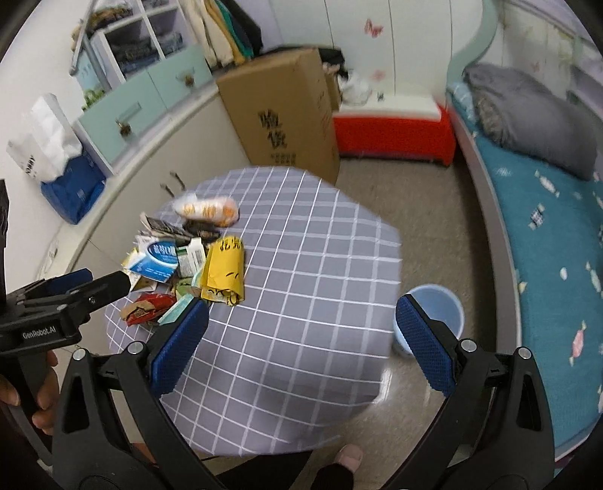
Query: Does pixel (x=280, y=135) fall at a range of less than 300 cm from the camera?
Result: yes
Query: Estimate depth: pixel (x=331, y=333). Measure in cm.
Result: approximately 26.9 cm
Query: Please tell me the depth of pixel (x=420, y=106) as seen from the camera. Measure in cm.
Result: approximately 115.3 cm
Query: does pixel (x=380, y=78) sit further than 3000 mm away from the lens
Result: no
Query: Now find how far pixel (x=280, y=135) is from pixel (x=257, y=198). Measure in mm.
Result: approximately 763 mm
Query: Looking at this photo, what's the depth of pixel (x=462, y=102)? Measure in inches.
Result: approximately 39.4 in
